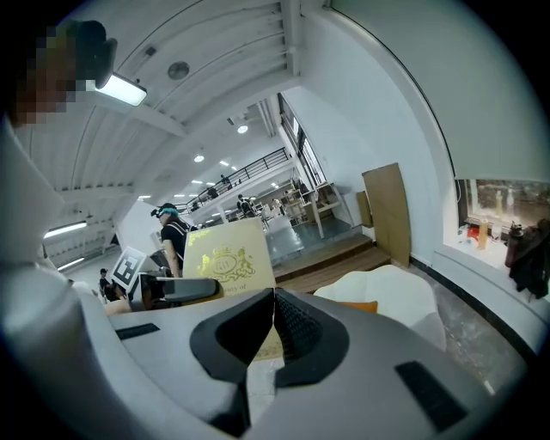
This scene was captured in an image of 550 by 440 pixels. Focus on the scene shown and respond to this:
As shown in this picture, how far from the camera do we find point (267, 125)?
549.1 cm

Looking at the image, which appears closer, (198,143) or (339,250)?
(339,250)

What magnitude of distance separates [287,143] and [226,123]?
9.834 feet

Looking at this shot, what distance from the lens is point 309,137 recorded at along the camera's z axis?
2.480 meters

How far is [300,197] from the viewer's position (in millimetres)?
3340

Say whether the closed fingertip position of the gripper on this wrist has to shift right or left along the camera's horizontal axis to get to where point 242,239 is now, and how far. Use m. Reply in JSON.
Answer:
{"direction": "left", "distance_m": 0.049}

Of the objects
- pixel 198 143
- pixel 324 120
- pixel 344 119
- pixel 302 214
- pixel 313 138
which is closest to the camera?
pixel 344 119

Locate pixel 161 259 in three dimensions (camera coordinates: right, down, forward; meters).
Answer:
(-3.389, 1.058, 3.068)

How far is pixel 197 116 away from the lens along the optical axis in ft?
4.928

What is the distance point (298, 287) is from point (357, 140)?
178.9 centimetres

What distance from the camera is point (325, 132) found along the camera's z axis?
1761 mm

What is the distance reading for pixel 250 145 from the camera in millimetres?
6068

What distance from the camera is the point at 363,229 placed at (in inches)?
65.63

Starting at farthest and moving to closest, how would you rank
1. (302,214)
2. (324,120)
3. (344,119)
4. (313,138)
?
(302,214), (313,138), (324,120), (344,119)

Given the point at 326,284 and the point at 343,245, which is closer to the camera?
the point at 326,284

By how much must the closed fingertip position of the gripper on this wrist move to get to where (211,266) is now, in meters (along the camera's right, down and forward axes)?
(-0.098, 0.019, 0.091)

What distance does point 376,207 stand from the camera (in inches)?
50.60

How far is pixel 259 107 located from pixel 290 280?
592.3 centimetres

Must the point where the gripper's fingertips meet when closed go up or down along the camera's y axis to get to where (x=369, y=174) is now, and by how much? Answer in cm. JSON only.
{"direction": "up", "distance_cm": 59.6}

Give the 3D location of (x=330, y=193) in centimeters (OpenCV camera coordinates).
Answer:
(121.8, -65.5, 268.7)

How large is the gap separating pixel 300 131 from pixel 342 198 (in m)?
3.169

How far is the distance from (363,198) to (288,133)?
562.8cm

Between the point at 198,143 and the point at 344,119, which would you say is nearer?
the point at 344,119

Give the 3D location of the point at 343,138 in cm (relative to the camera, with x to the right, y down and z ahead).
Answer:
(87.9, -109.2, 138.4)

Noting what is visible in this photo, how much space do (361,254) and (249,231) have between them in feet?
5.426

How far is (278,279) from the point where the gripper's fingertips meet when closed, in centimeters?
170.0

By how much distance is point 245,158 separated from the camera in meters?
6.347
